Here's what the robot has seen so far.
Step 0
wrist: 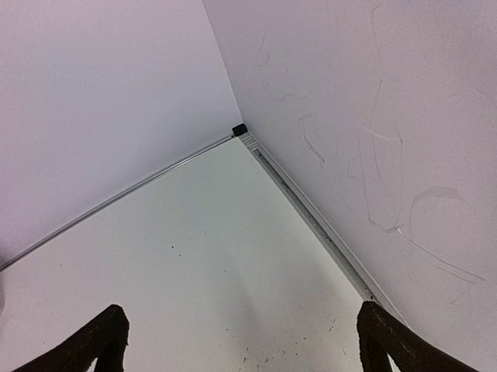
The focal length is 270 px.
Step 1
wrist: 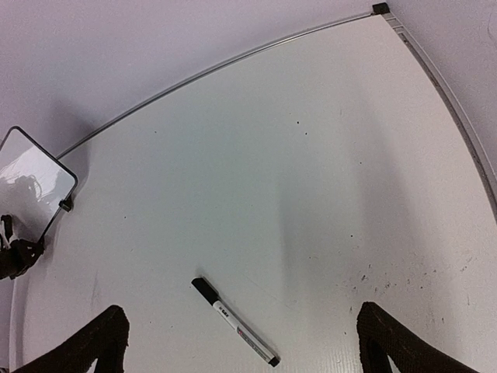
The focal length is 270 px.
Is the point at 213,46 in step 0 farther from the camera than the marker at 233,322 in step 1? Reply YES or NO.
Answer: YES
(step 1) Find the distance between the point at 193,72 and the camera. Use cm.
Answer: 54.8
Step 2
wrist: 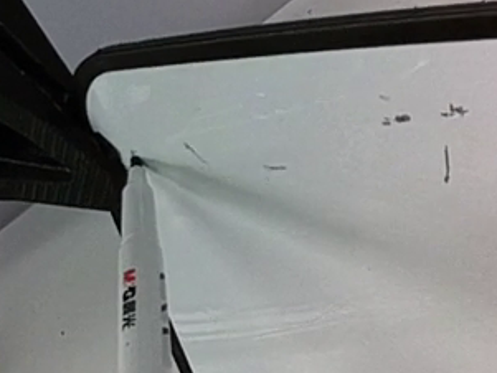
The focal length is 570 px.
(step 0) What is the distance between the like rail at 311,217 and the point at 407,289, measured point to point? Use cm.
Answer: 18.1
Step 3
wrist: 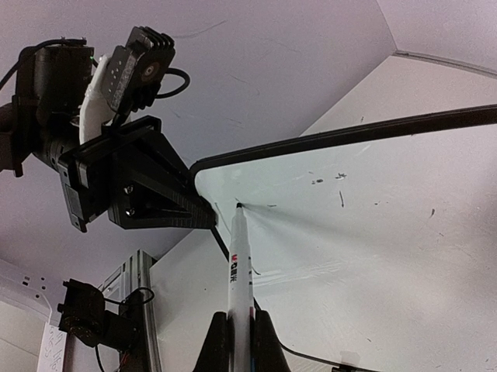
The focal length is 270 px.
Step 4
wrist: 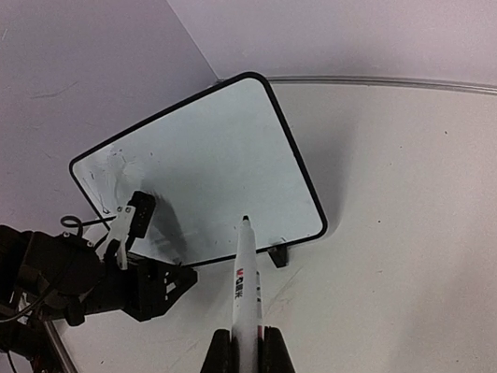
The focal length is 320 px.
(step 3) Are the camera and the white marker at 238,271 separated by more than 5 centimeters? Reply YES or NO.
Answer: YES
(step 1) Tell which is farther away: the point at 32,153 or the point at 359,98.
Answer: point at 32,153
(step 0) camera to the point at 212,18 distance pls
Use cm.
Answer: 41.8
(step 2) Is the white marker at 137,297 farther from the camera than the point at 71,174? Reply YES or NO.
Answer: NO
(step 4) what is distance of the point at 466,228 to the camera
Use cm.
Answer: 30.9
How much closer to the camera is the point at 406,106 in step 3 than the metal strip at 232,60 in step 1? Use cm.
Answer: 11.9
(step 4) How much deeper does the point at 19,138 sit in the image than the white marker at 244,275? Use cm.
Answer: 45.5
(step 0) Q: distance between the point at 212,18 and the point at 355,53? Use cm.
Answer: 36.0
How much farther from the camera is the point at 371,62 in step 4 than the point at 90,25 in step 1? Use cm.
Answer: 15.4
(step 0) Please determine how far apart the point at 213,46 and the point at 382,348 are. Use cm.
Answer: 54.0
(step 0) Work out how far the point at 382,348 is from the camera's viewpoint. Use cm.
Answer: 6.6
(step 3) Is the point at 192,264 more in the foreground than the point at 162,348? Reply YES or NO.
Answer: NO
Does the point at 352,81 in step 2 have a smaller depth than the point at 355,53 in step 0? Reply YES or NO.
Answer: YES
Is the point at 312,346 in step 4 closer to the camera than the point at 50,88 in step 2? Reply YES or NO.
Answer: NO
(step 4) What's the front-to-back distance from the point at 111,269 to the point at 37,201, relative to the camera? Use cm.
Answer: 29.8
